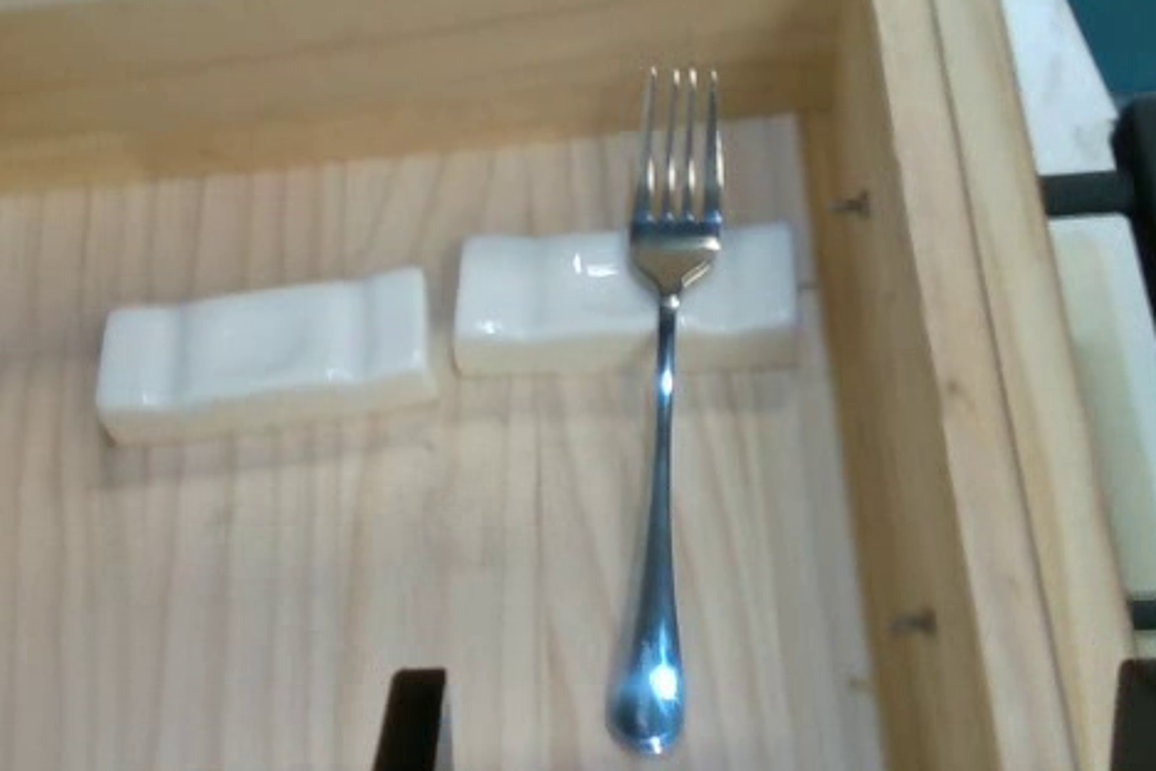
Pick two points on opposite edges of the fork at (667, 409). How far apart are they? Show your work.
Actual span ≈ 21.0 cm
Edges: (652, 752), (683, 74)
Apparent span = √((683 − 652)² + (752 − 74)²) = 679 px
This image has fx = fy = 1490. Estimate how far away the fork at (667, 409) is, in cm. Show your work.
Distance = focal length × actual span / apparent span = 1490 × 21.0 / 679 = 46.1 cm
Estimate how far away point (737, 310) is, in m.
0.44
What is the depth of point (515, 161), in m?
0.49
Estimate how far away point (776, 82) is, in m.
0.47
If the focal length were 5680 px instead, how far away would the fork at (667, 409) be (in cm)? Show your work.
Distance = focal length × actual span / apparent span = 5680 × 21.0 / 679 = 175.7 cm
